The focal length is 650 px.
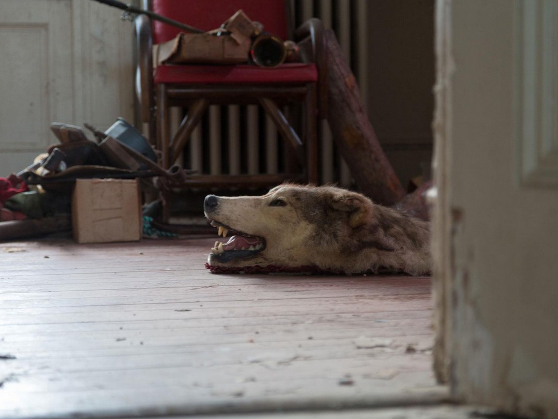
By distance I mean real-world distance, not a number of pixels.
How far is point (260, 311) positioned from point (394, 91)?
12.8 feet

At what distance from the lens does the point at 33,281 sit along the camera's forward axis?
7.03 feet

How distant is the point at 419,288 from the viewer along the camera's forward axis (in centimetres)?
198

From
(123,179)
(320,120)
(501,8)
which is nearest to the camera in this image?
(501,8)

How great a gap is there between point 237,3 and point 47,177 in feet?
5.99

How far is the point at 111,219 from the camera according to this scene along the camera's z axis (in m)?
3.40

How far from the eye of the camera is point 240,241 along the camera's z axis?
236 cm

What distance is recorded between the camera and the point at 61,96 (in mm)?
4932

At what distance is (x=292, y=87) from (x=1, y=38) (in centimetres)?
248

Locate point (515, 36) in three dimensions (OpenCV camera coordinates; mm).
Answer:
(323, -237, 881)

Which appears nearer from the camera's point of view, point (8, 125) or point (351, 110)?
point (351, 110)

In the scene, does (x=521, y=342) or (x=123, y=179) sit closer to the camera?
(x=521, y=342)

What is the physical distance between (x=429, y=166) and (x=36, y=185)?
2593 millimetres

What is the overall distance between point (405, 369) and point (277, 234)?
1215mm

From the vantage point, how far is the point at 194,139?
15.7 feet

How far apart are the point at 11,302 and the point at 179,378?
93cm

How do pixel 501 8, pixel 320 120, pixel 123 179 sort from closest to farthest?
pixel 501 8
pixel 123 179
pixel 320 120

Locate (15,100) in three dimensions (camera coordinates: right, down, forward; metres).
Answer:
(-1.98, -0.82, 4.91)

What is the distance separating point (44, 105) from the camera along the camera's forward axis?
16.2 feet

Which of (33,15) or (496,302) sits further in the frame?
(33,15)

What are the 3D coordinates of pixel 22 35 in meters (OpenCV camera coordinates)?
(-1.93, -1.30, 4.89)

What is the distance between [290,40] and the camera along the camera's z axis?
448cm

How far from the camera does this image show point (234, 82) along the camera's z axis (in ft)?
12.0
